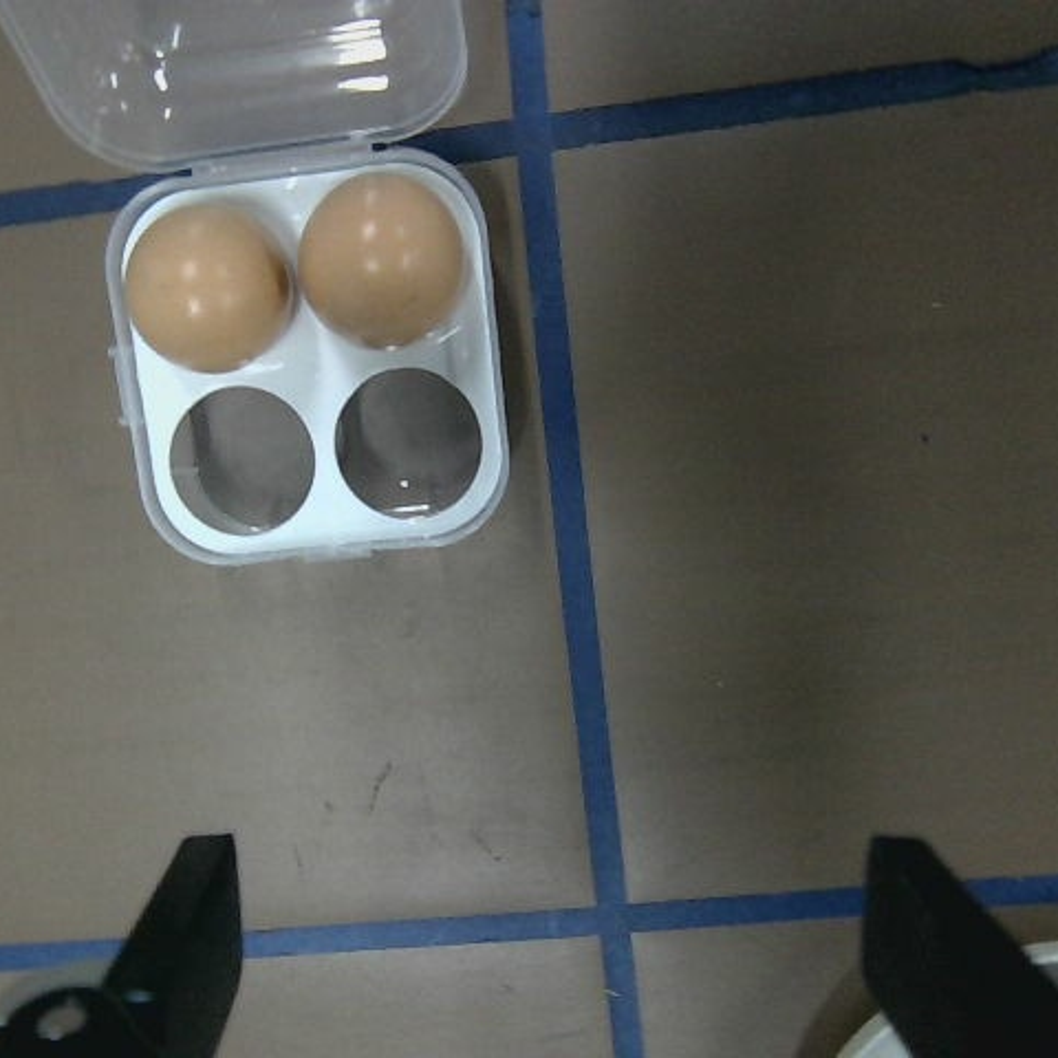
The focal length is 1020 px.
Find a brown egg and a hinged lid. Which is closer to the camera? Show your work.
Brown egg: at (382, 270), depth ≈ 23.5 cm
Hinged lid: at (162, 87), depth ≈ 29.2 cm
Depths: 23.5 < 29.2
Answer: brown egg
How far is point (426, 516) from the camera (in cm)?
28.0
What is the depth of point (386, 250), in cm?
23.5
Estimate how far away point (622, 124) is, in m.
0.284
